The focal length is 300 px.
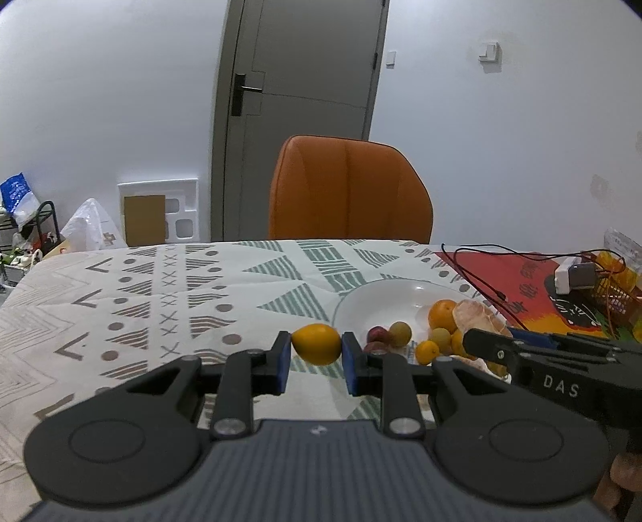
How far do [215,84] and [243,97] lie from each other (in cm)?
16.9

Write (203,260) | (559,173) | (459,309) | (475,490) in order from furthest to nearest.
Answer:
(559,173) → (203,260) → (459,309) → (475,490)

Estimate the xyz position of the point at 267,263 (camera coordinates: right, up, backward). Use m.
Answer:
(-0.070, 0.007, -0.414)

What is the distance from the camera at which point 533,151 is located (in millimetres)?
705

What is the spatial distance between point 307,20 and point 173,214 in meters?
1.302

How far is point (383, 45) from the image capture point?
1361mm

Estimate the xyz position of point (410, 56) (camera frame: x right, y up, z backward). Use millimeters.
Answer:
(464, 1067, -1173)

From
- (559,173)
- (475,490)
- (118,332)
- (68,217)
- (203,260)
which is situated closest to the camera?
(475,490)

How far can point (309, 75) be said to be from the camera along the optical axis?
4.509 ft

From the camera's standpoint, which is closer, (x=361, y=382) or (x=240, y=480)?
(x=240, y=480)

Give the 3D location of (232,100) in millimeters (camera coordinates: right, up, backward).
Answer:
(-442, 866, -1323)

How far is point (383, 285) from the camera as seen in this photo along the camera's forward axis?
33.6cm

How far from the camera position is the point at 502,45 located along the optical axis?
0.681 meters

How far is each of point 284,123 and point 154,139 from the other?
0.705 m

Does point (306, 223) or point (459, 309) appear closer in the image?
point (459, 309)

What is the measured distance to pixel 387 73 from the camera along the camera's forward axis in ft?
4.547

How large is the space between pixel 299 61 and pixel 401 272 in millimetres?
1429

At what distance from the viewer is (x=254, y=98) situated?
1.356 metres

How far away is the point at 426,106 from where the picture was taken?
1.155 meters

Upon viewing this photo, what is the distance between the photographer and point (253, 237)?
5.703ft

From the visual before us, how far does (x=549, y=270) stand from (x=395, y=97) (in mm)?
1210

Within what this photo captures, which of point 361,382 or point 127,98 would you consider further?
point 127,98

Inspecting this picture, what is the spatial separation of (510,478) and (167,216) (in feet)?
5.599
